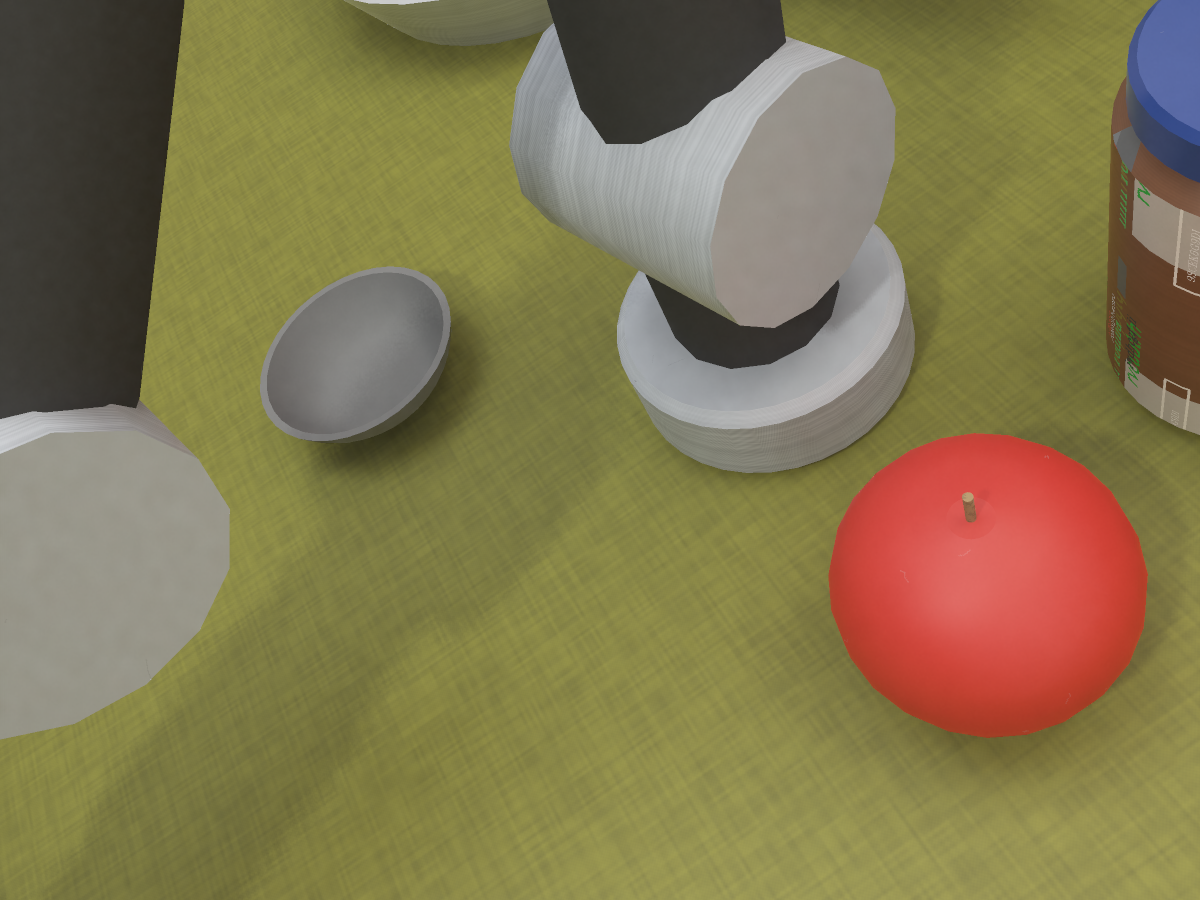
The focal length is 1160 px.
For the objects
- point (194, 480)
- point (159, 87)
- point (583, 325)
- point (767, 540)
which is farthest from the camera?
point (583, 325)

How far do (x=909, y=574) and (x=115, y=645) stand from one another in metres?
0.180

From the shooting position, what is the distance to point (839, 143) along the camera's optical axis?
0.981 feet

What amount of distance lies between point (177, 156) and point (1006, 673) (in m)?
0.502

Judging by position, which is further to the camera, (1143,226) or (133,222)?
(1143,226)

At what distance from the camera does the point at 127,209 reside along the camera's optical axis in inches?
8.40

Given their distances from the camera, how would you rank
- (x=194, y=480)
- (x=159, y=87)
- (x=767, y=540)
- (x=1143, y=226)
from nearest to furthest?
(x=159, y=87) → (x=194, y=480) → (x=1143, y=226) → (x=767, y=540)

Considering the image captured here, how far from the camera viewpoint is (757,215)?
0.290m

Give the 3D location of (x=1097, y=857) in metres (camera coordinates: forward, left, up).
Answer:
(0.290, -0.125, -0.102)

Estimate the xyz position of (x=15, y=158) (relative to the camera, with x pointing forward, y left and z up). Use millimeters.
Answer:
(194, 98, 49)

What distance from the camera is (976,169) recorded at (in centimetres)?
41.8

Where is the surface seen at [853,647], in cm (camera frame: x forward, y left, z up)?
(29.3, -6.4, -5.0)

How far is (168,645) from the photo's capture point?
25.9 centimetres

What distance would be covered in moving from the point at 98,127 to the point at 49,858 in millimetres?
296

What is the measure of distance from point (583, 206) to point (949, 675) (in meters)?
0.155

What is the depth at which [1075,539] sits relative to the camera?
0.874 ft

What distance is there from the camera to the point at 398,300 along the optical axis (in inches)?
18.32

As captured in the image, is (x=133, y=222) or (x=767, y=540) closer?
(x=133, y=222)

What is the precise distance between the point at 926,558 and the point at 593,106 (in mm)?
139

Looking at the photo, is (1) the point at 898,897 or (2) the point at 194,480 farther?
(1) the point at 898,897

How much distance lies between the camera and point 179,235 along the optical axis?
563mm

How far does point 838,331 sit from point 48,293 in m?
0.229

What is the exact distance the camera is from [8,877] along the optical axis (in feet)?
1.307
